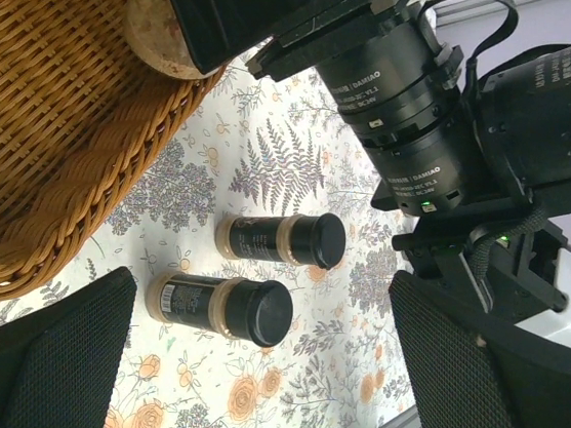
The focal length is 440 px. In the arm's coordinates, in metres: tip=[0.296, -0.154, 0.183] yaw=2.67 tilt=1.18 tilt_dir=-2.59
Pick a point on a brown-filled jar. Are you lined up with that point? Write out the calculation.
Brown-filled jar: at (236, 307)
Where the gripper would land if it went straight down: (33, 259)
Error right in the image ≈ 0.082 m
Error up in the image ≈ -0.028 m
Image right, in the arm's axes = (cos(yaw), sin(yaw)) = (cos(2.67), sin(2.67)) = (-0.891, 0.454)
Image up, in the arm's axes = (-sin(yaw), cos(yaw)) = (-0.454, -0.891)
Move = error right × image right + error up × image up = 0.082 × (-0.891, 0.454) + (-0.028) × (-0.454, -0.891) = (-0.060, 0.062) m
Target = tip + move = (0.296, -0.154) + (-0.060, 0.062) = (0.236, -0.092) m
Distance to move = √((-0.060)² + 0.062²) = 0.086 m
Lined up (within 0.02 m)? 0.086 ≥ 0.02, so no
